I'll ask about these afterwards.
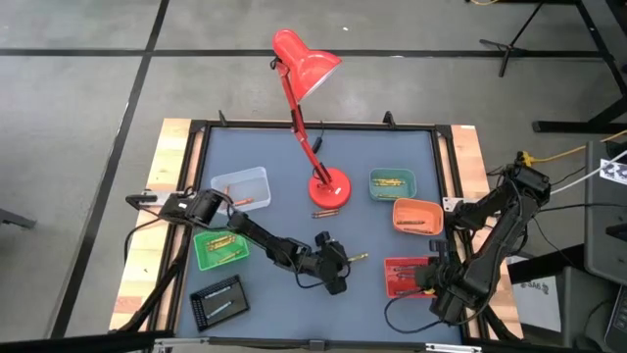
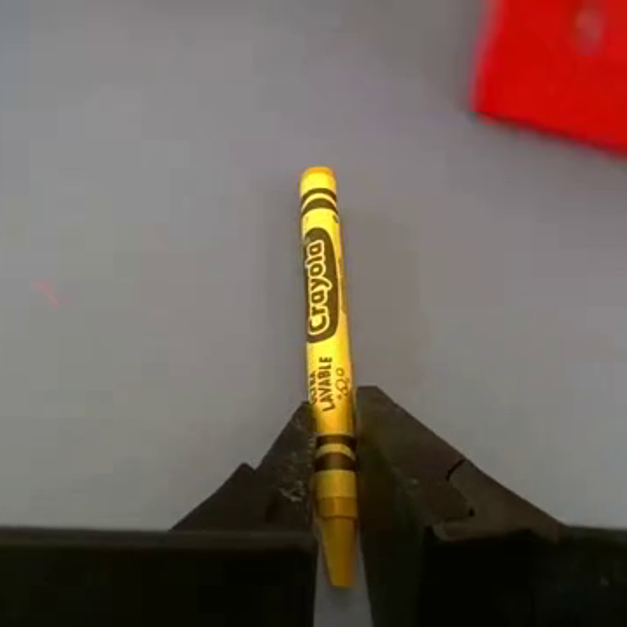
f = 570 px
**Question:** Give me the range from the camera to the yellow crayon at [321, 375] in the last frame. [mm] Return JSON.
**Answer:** {"value_mm": 105}

